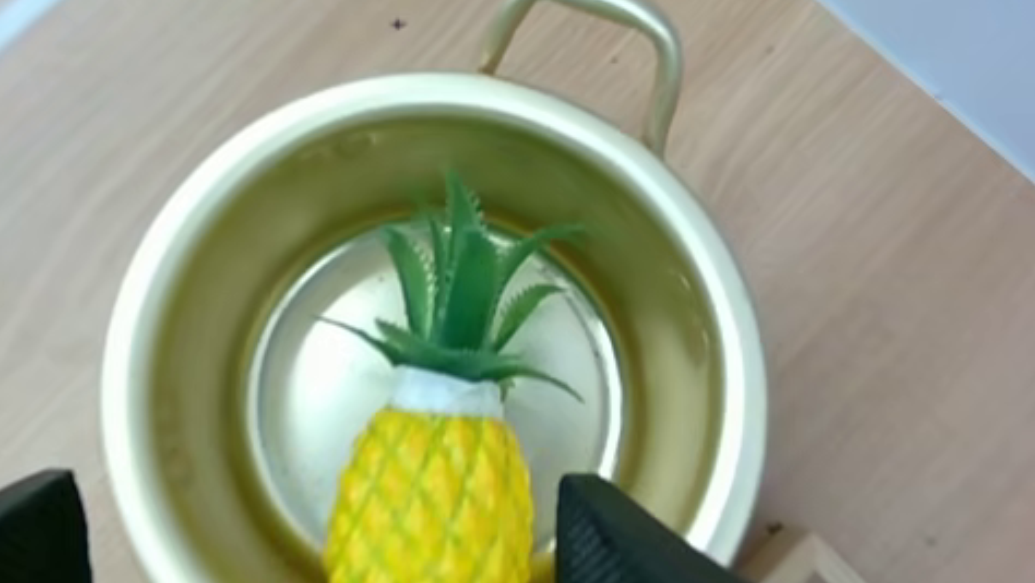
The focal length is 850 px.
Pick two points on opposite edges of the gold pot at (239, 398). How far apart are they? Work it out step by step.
Actual size ≈ 16.2 cm
Edge pixels: (111, 479), (749, 301)
Size in the image = sqrt((749 - 111)^2 + (479 - 301)^2) = 662 px
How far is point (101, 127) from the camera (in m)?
0.305
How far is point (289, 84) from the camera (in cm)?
30.6
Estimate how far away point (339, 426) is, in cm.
27.2
